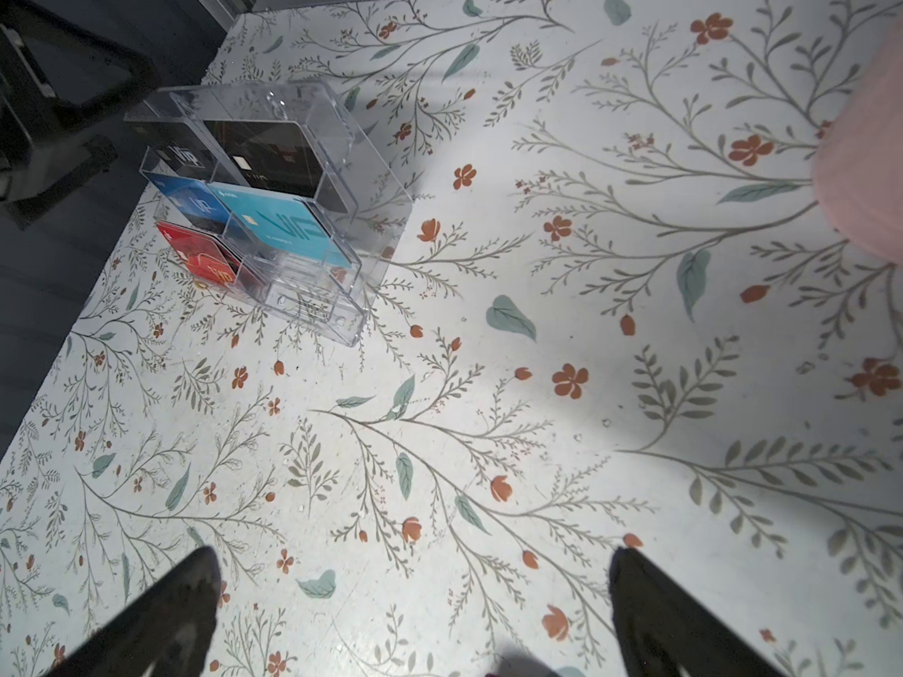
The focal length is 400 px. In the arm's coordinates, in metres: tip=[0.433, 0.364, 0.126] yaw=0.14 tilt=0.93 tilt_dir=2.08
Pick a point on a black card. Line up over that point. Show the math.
Black card: pixel (270, 153)
Where the gripper would land: (514, 541)
Offset right in the picture ≈ -0.099 m
Offset up in the picture ≈ 0.189 m
Picture right, in the arm's axes = (cos(yaw), sin(yaw)) = (cos(0.14), sin(0.14)) = (0.990, 0.140)
Picture up, in the arm's axes = (-sin(yaw), cos(yaw)) = (-0.140, 0.990)
Move = offset right * picture right + offset up * picture up = -0.099 * (0.990, 0.140) + 0.189 * (-0.140, 0.990) = (-0.124, 0.173) m
Goal = tip + move = (0.433, 0.364) + (-0.124, 0.173) = (0.309, 0.537) m
Length of the move = sqrt((-0.124)^2 + 0.173^2) = 0.213 m
Lined up already (within 0.02 m)? 0.213 >= 0.02, so no
